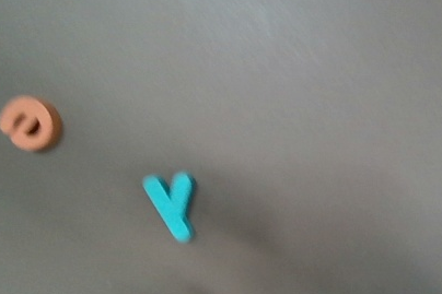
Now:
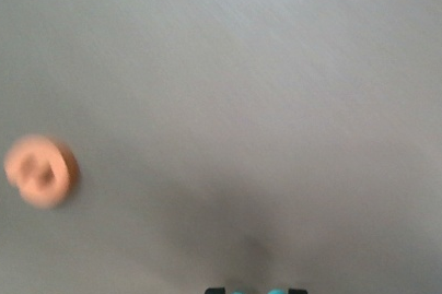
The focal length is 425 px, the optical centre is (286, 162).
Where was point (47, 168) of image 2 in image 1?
[35, 122]
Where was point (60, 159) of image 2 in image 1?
[47, 114]
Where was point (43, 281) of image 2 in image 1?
[37, 222]
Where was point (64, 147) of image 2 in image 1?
[49, 105]
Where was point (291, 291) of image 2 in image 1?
on the gripper
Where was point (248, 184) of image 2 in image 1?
[207, 123]
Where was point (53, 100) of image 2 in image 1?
[37, 63]
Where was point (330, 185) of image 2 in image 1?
[275, 119]
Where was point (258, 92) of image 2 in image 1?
[210, 45]
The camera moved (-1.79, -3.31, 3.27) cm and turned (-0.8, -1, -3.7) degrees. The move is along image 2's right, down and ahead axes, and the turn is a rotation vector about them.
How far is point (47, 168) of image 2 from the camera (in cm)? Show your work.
In image 1: (35, 122)
Lens distortion: small
Without the rotation = (35, 122) rotated by (0.8, 1, 3.7) degrees = (48, 101)
Disparity in y = 101 − 168 = -67 px
Pixels from centre = 101 − 162 = -61 px
Depth = (focal length × move down − pixels from centre × move ahead) ÷ disparity = (425 × (-3.31) − (-61) × 3.27) ÷ (-67) = (-1406.75 − (-199.47)) ÷ (-67) = -1207.28 ÷ (-67) = 18.0 cm
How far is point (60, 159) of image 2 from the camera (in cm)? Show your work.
In image 1: (47, 114)
Lens distortion: small
Without the rotation = (47, 114) rotated by (0.8, 1, 3.7) degrees = (60, 93)
Disparity in y = 93 − 159 = -66 px
Pixels from centre = 93 − 162 = -69 px
Depth = (focal length × move down − pixels from centre × move ahead) ÷ disparity = (425 × (-3.31) − (-69) × 3.27) ÷ (-66) = (-1406.75 − (-225.63)) ÷ (-66) = -1181.12 ÷ (-66) = 17.9 cm
